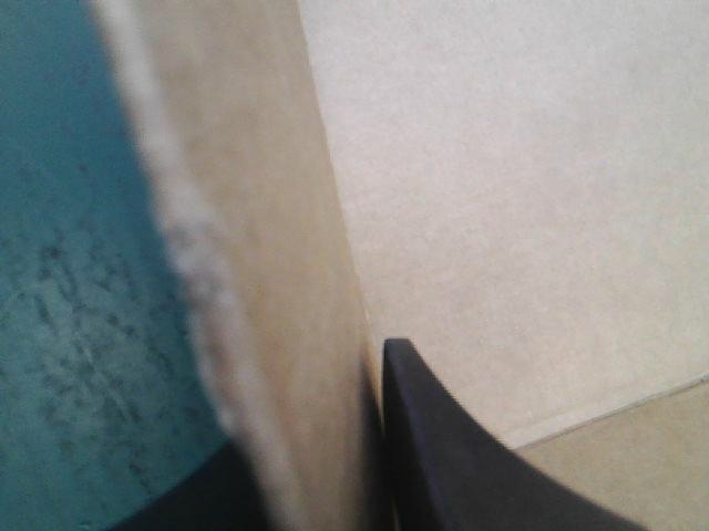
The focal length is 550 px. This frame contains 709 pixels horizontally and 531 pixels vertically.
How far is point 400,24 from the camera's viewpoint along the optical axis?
0.169 metres

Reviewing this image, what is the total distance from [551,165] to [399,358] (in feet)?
0.351

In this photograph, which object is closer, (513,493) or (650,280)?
(513,493)

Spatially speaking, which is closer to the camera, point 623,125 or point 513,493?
point 513,493

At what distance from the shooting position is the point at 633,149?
0.184 metres

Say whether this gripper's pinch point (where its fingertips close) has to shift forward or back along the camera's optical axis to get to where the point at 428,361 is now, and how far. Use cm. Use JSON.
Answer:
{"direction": "forward", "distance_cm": 7.1}

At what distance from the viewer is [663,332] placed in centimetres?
19.8

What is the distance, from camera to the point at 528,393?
0.198m

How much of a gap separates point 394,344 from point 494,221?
0.085 m

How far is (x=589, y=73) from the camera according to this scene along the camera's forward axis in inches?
6.99

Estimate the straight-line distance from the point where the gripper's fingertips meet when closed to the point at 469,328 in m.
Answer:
0.081

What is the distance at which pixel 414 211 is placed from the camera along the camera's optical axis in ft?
0.592

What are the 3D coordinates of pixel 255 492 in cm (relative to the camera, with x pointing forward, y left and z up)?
(6.6, 1.1, -3.0)

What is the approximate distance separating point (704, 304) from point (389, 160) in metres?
0.126

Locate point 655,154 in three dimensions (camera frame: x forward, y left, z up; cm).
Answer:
(18.5, -10.2, 2.8)

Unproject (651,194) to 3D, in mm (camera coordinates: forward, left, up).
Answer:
(188, -102, 15)

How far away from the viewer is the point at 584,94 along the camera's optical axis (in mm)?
179

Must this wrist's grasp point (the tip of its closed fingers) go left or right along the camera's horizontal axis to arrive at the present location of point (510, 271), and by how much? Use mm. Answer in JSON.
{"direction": "right", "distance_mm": 53}

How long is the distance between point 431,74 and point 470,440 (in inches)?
4.90

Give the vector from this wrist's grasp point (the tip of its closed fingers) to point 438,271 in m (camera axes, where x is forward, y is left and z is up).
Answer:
(0.065, -0.028, 0.020)

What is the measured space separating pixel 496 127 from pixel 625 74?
0.147 feet

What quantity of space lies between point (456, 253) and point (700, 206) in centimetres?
8.6

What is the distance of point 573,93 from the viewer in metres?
0.178

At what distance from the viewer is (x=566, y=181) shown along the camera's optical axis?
184mm

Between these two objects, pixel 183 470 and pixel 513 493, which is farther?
pixel 183 470
